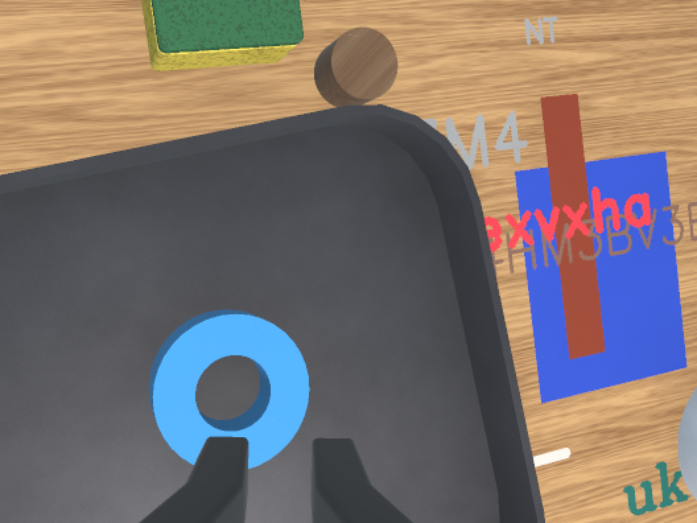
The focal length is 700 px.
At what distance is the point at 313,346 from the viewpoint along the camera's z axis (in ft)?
1.060

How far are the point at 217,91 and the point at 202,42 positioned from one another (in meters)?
0.041

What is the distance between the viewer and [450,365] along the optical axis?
34.9 centimetres

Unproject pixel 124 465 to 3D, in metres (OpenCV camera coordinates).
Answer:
(-0.095, 0.087, 0.295)

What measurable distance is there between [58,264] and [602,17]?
0.978 ft

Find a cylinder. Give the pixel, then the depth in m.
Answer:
(355, 68), 0.304 m

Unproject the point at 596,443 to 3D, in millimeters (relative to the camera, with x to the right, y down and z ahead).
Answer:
(131, 96, 385)

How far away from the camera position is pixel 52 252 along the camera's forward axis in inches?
11.08

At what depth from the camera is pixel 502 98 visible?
1.173ft

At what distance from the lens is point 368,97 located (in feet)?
1.004

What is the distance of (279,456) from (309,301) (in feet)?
0.234

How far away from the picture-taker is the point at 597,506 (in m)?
0.386

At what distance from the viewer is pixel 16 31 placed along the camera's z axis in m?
0.276

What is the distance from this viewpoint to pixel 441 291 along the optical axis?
0.346 metres

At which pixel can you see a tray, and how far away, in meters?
(71,317), 0.285 meters

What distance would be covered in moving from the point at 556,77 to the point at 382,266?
0.137 metres
